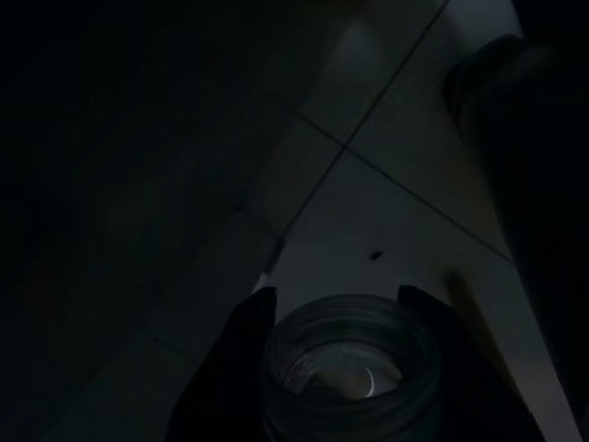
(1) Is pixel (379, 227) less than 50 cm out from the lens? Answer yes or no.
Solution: no
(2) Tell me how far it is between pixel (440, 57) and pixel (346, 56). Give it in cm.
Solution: about 11.4 cm
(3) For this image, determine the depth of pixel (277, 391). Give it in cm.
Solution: about 7.7 cm
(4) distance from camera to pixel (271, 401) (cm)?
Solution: about 7.5 cm
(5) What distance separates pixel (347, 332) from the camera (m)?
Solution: about 0.092 m
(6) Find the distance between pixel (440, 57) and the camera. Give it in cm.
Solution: about 60.0 cm
